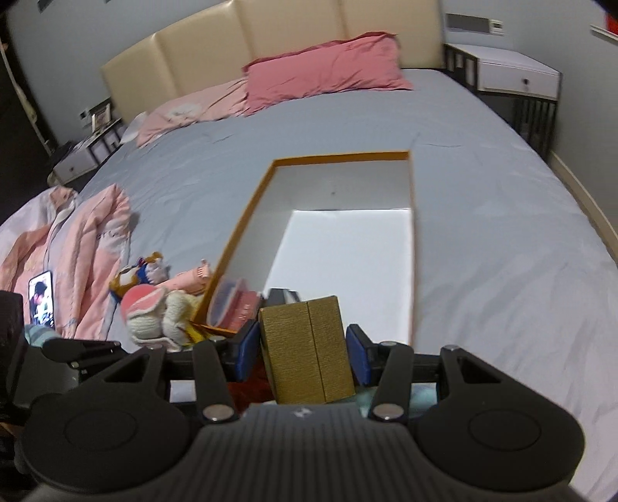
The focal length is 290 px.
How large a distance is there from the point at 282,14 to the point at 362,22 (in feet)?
1.201

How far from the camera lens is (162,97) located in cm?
128.7

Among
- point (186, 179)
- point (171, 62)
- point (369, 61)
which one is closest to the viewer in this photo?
point (186, 179)

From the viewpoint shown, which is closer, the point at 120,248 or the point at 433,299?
the point at 433,299

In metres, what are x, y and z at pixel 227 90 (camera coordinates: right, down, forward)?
(-0.362, -0.792, 1.147)

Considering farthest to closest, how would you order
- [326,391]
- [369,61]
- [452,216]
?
1. [369,61]
2. [452,216]
3. [326,391]

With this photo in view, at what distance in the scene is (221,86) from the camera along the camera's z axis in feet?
3.913

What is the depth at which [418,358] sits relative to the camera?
8.9cm

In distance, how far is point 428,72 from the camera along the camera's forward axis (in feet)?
3.373

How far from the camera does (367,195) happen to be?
45.8 centimetres

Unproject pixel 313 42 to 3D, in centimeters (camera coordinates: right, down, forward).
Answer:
(4.0, -102.2, 107.4)

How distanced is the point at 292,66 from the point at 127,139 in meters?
1.027

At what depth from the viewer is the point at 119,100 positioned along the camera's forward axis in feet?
4.230

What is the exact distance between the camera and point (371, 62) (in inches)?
37.49

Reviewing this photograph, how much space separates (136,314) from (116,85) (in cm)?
167.1

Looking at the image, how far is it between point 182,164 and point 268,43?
2.614 feet

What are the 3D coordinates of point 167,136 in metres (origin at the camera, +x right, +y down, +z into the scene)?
(-0.628, -0.564, 1.127)

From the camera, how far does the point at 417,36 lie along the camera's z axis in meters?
0.973

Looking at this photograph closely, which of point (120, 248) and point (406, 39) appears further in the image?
point (406, 39)

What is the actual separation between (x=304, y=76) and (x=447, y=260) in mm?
1011

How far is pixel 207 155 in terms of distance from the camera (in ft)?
2.752

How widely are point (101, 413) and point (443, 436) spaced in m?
0.075

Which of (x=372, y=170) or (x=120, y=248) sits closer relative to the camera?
(x=372, y=170)
